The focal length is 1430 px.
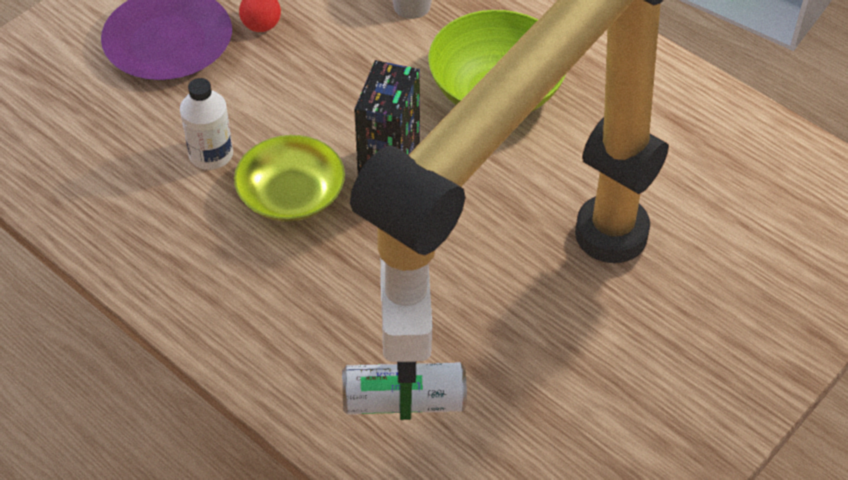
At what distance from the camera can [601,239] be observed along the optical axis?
185.0 cm

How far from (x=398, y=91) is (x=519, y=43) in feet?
1.50

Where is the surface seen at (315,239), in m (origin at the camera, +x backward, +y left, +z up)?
(-1.893, 0.143, 0.001)

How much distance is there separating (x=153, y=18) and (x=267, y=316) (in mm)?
578

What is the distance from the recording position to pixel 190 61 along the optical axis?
208.7 centimetres

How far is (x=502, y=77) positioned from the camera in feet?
4.47

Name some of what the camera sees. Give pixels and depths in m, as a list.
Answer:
- box (387,111): 1.809 m
- can (384,388): 1.539 m

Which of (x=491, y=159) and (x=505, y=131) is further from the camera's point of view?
(x=491, y=159)

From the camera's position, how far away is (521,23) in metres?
2.07

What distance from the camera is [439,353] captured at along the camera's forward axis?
1783mm

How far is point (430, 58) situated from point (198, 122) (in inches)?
13.45

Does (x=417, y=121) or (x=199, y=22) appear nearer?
(x=417, y=121)

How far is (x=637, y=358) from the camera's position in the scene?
1780 mm

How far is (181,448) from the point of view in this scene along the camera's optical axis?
2.46 metres

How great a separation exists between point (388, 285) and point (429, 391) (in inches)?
7.26

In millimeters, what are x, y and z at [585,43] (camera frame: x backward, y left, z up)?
(-1405, -158, 193)

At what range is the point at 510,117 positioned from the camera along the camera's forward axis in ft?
4.44

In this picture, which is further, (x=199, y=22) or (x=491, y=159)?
(x=199, y=22)
